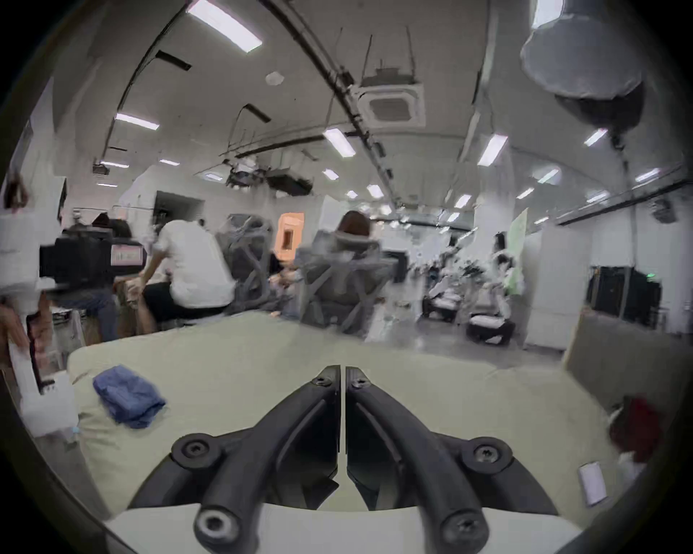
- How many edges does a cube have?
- A cube has 12 edges.
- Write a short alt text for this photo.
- A fisheye view past a black gripper over a pale covered surface, with people seated in a large, brightly lit workspace behind it.
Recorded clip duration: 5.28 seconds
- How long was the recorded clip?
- The recorded clip lasted 5.28 seconds.
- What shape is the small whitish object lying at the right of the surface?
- It is a rectangle that is longer than it is wide.
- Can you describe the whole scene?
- A dark two-fingered gripper reaches over a pale yellow-green surface that has a crumpled blue cloth on the left and a small whitish object on the right. Behind it, people sit on chairs in a big indoor room with equipment standing further back. Strip lights and dark rails run across the ceiling.
- Does the surface at x=362, y=174 lie beyond 1400cm of the camera?
- No
